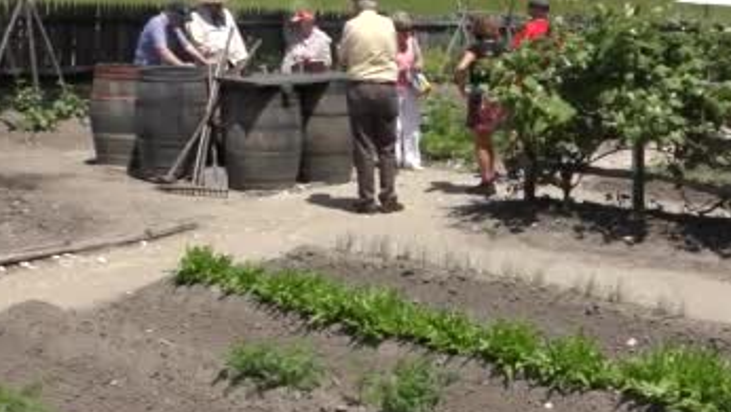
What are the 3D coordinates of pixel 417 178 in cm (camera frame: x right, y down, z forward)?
(47, -25, 1328)

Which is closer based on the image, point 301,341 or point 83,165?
point 301,341

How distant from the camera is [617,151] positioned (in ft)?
34.9

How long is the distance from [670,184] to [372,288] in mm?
3851

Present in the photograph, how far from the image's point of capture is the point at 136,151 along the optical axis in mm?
13547

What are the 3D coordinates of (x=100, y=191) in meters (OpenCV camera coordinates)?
(-2.23, -0.12, 12.33)

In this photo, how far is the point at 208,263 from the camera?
8171 mm

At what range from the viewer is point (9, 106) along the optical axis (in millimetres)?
17086

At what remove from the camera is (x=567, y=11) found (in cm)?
1172

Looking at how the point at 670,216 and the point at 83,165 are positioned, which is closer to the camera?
the point at 670,216

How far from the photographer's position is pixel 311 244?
32.3ft

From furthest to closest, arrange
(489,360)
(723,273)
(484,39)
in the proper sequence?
(484,39) > (723,273) > (489,360)

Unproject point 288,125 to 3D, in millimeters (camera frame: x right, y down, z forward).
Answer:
(-655, -682, 12382)

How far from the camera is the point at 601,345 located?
704 centimetres

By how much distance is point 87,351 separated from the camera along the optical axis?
7068 mm

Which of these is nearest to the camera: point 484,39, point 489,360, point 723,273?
point 489,360

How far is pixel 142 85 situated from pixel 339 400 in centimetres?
692

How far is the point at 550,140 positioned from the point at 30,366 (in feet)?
15.2

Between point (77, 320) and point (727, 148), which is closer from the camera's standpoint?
point (77, 320)

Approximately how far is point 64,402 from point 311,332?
1.34 m

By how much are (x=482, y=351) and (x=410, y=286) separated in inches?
54.5

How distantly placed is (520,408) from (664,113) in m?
3.84

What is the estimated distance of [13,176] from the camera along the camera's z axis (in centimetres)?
1327
